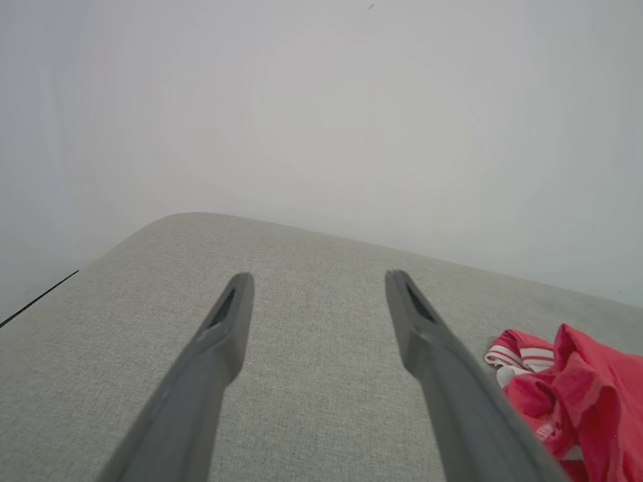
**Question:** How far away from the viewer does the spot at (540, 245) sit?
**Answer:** ~66.3 cm

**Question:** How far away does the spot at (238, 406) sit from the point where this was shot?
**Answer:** ~23.4 cm

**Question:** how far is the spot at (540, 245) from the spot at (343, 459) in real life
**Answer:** ~63.3 cm

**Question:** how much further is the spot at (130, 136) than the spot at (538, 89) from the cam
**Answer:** ~9.3 cm

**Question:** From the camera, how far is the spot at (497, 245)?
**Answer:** ~66.9 cm

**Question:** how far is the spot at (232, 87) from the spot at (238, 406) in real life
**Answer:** ~51.4 cm

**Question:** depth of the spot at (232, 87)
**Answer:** ~56.3 cm

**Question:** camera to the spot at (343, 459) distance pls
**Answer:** ~21.7 cm

